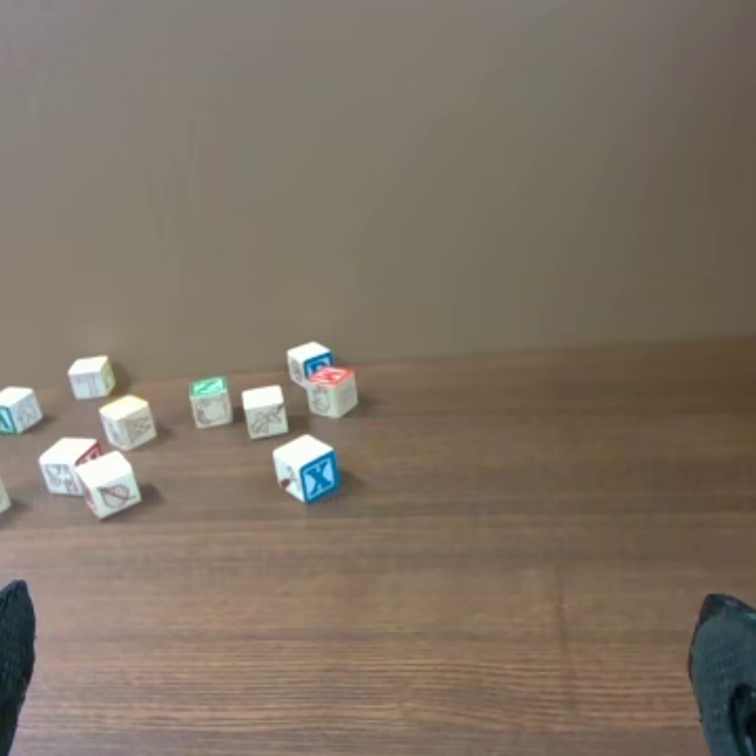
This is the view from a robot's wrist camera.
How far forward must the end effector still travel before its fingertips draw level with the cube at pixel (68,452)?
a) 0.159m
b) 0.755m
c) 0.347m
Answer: c
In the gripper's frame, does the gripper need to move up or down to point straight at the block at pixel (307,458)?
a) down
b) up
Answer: a
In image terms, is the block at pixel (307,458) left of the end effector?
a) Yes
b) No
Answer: a
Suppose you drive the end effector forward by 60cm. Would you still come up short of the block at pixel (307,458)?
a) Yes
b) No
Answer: b
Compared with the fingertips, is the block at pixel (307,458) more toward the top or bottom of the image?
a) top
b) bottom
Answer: a
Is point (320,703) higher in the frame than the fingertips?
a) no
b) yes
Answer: a
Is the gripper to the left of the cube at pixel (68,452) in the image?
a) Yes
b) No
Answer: b
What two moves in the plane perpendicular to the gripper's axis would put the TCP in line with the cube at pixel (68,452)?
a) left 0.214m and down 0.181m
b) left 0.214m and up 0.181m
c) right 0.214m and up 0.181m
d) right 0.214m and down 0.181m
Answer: a
